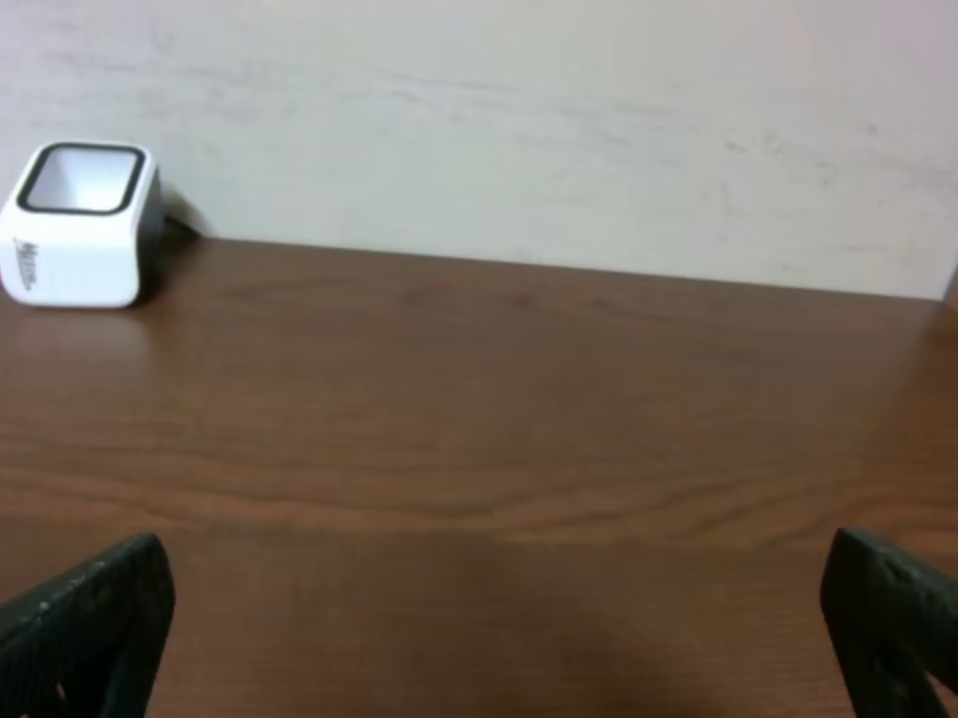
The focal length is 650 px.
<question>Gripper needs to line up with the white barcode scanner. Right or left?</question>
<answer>Left.</answer>
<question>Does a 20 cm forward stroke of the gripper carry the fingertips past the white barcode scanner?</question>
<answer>No.</answer>
